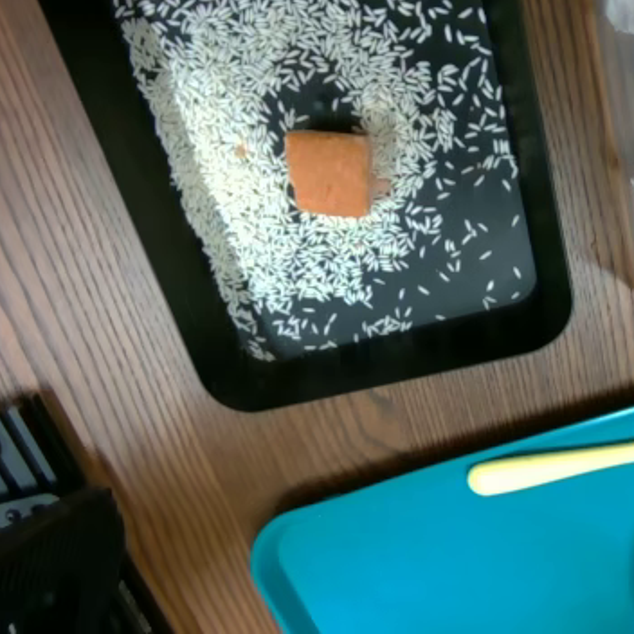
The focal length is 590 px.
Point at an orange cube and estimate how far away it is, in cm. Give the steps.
Pixel: (328, 155)
Endpoints: (327, 132), (327, 213)
Size in pixels = 213 - 132 = 81 px
Physical size ≈ 3.7 cm
Depth = focal length × physical size / size in pixels = 590 × 3.7 / 81 = 27.0 cm
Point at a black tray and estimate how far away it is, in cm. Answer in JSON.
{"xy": [251, 384], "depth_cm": 31.5}
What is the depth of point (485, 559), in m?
0.372
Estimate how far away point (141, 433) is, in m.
0.355
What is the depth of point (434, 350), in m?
0.307
